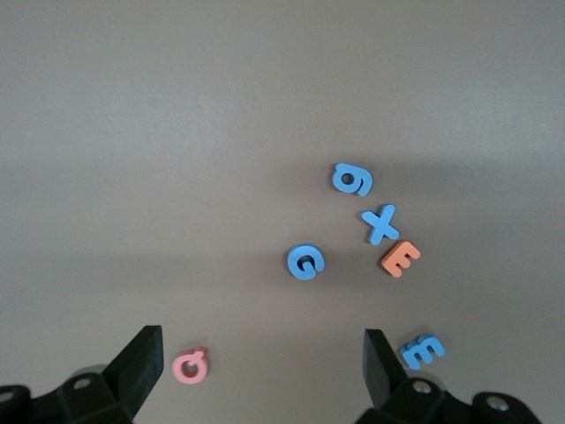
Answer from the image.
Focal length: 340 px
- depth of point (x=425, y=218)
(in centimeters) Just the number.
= 31.0
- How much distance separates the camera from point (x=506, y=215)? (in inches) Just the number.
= 12.2
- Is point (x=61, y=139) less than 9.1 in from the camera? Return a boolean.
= false
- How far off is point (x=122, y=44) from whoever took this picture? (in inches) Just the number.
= 11.1
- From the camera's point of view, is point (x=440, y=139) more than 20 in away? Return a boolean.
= false
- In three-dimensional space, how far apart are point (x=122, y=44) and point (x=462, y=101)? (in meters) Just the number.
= 0.291
